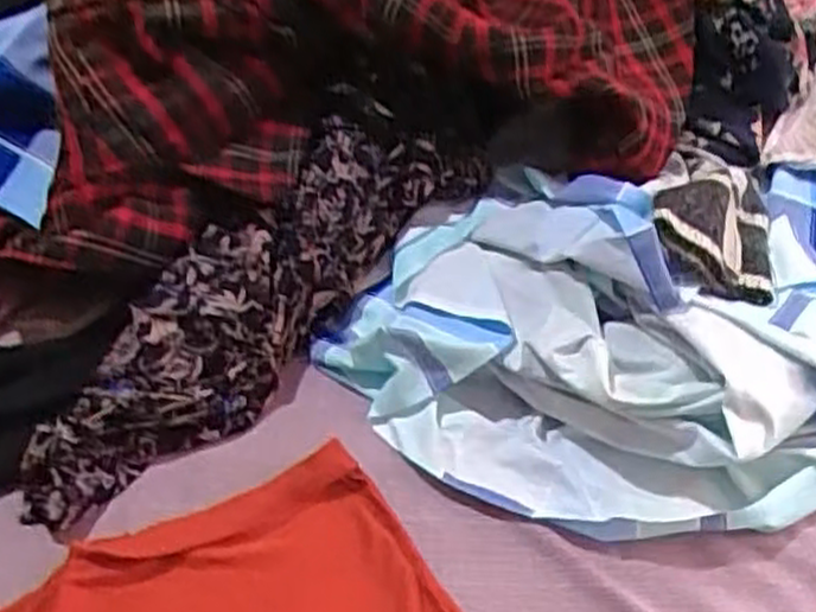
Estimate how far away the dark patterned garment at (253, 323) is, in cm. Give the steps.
Edge pixels: (412, 134), (32, 524)
Actual size ≈ 37.8 cm
Size in pixels = sqrt((412 - 32)^2 + (524 - 134)^2) = 545 px
Focal length ≈ 940 px
Distance from the camera = focal length * actual size / size in pixels = 940 * 37.8 / 545 = 65.2 cm
